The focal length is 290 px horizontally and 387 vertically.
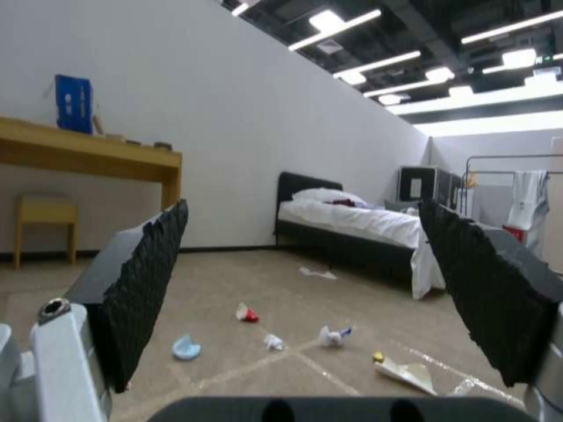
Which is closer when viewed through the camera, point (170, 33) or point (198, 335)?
point (198, 335)

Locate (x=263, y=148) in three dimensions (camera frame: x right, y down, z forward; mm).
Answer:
(-262, -608, 3730)

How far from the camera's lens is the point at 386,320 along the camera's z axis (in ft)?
6.39

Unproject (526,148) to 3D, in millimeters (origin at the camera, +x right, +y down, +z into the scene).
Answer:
(4787, -905, 5554)

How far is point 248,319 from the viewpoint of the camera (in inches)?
65.90

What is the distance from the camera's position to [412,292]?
8.850 feet

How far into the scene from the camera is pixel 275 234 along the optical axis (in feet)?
12.87

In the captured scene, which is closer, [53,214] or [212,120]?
[53,214]

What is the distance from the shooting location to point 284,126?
3.94 meters

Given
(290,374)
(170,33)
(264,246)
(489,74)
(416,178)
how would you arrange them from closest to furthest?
(290,374), (170,33), (264,246), (416,178), (489,74)

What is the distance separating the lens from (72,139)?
209.6 cm

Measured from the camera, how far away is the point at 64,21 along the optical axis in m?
2.28

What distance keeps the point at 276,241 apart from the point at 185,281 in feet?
6.06

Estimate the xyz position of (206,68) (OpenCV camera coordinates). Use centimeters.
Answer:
(-85.1, -117.4, 313.1)

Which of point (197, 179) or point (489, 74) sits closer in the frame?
point (197, 179)

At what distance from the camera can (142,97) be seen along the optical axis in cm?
271.7

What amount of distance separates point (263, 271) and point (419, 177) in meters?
4.13

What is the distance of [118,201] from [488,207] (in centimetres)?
640.6

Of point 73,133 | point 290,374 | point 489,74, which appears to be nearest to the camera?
point 290,374

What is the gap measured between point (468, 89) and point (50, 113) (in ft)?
29.65

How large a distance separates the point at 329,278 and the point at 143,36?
2516 mm

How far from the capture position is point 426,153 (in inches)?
276.00

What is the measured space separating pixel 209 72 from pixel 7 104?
5.605 feet
